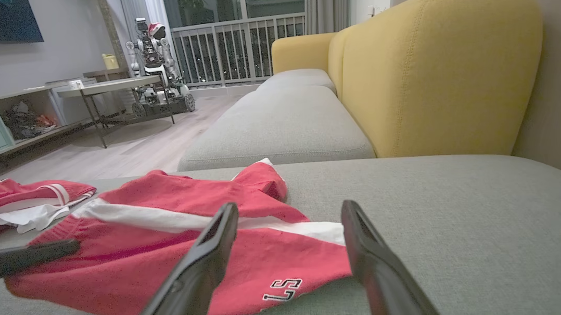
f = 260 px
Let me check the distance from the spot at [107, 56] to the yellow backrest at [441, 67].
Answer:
~349 cm.
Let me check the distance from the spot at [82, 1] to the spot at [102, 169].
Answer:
~258 cm.
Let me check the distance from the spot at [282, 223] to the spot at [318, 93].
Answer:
~114 cm.
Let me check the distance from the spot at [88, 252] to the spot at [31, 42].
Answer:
~325 cm.
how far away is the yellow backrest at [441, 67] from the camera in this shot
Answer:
~56 cm.
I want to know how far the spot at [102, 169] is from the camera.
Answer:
~170 cm.
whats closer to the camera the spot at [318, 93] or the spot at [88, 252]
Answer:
The spot at [88, 252].
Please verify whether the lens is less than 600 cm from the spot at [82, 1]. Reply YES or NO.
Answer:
YES.
